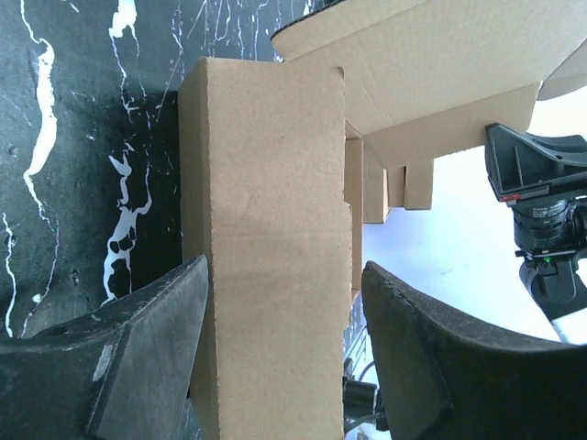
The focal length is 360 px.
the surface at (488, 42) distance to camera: 21.7cm
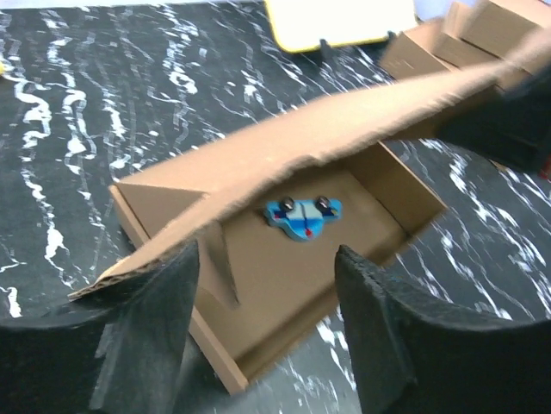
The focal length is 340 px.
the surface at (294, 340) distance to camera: 28.7cm
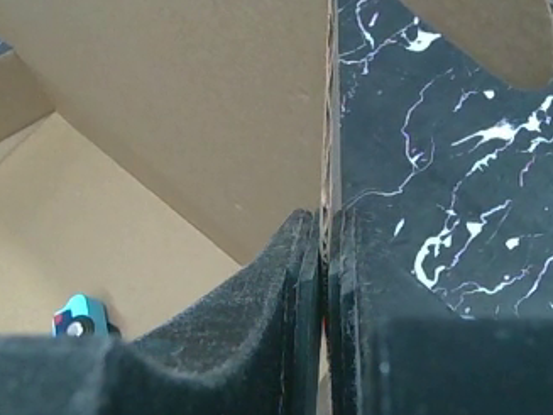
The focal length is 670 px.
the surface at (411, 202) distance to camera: 35.6cm
